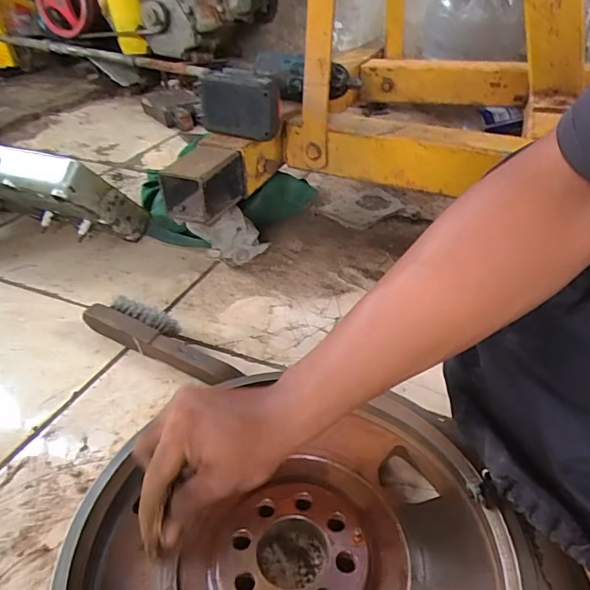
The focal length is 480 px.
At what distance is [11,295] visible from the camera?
0.643 m

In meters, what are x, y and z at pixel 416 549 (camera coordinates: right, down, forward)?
(0.089, 0.186, 0.351)

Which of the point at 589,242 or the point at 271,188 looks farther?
the point at 271,188

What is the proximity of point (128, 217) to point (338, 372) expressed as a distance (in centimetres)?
49.6

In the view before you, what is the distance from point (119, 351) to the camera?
556mm

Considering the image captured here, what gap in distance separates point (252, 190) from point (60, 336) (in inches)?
12.35

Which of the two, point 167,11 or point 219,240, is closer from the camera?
point 219,240

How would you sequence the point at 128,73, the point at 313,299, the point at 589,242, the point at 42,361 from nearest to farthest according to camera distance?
the point at 589,242
the point at 42,361
the point at 313,299
the point at 128,73

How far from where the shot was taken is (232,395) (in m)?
0.368

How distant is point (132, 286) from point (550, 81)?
0.681m

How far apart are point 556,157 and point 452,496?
0.262 m

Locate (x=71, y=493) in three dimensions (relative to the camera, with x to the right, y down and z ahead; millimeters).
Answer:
(-191, 170, 412)

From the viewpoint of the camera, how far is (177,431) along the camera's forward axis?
335 millimetres

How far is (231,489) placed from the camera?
0.346 metres

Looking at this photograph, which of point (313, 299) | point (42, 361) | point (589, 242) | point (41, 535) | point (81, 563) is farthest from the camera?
point (313, 299)

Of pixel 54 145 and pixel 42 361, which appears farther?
pixel 54 145

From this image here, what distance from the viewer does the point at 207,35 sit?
52.45 inches

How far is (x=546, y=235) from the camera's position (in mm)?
292

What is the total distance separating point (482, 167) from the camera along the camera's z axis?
0.624m

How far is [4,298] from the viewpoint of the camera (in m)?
0.637

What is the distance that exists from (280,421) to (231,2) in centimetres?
126.5

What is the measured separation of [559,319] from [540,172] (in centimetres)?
11.0

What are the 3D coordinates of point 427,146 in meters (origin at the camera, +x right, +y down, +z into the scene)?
(0.172, -0.192, 0.621)
